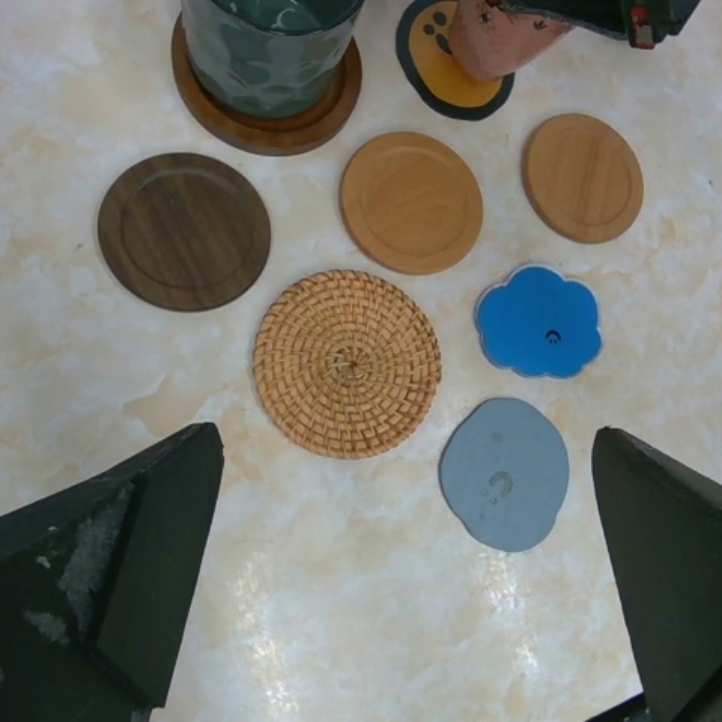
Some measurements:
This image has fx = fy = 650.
[request] Is the brown coaster at (185, 226) beyond where the jaws end up after a 0.32 metres advance along their pointing direction? Return JSON.
[reply] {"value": false}
[request] What's the camera depth reading for the black-and-orange coaster at (464, 98) (m)? Return JSON.
[reply] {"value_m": 0.420}
[request] how far is the black-and-orange coaster at (464, 98) off the gripper centerline, left or right (m)? Return JSON. Use signs: + is right.
[reply] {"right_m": 0.040}
